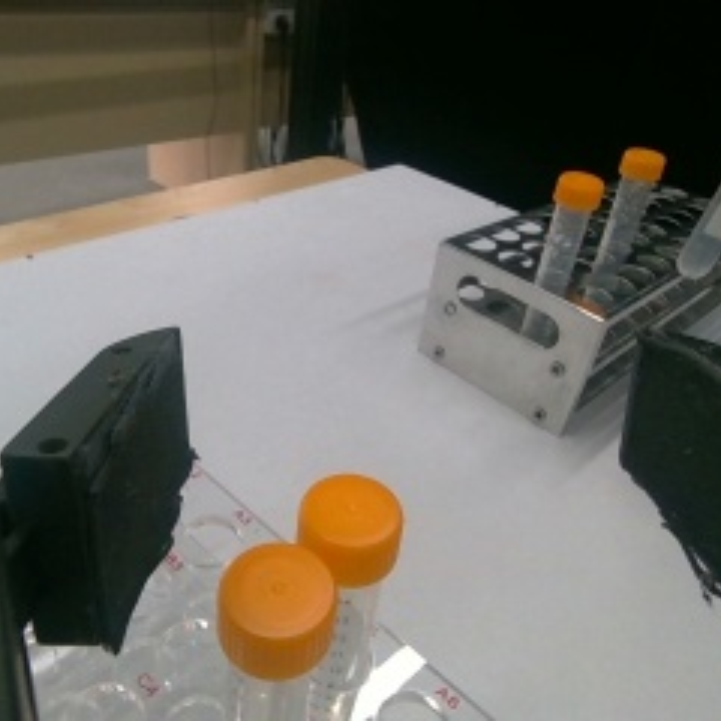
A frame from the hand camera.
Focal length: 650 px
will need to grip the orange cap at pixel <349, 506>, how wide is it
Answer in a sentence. It measures about 2.0 cm.
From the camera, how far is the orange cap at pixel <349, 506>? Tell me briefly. Depth: 12.9 cm.
